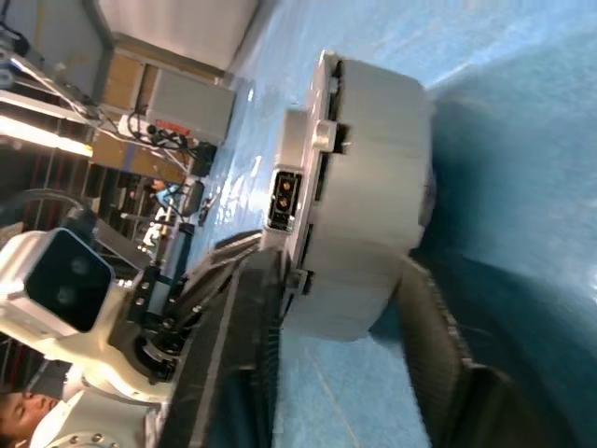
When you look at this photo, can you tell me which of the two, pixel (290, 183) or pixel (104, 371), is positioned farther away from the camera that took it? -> Pixel (104, 371).
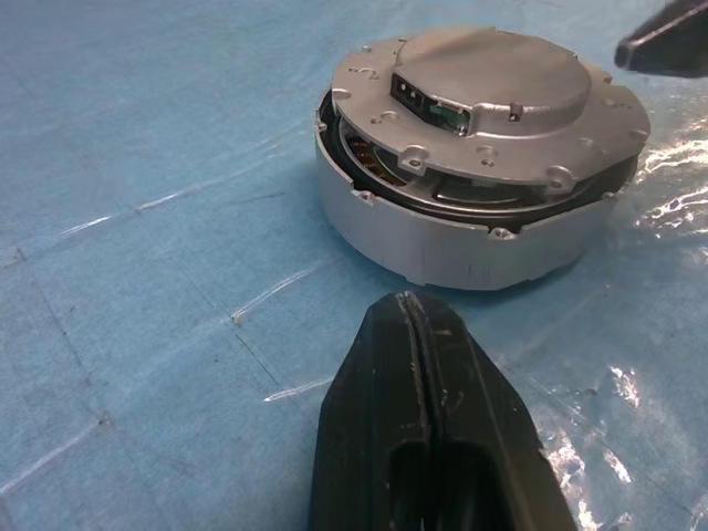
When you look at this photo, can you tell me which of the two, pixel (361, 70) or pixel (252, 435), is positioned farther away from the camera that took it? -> Pixel (361, 70).
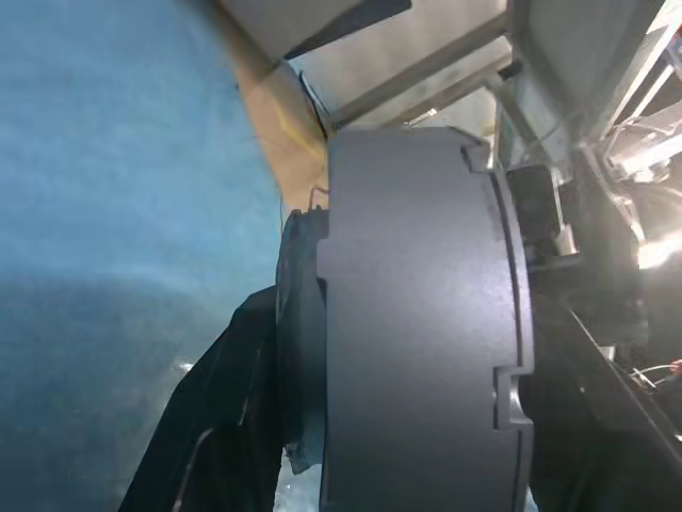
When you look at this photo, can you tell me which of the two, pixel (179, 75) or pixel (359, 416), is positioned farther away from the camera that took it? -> Pixel (179, 75).
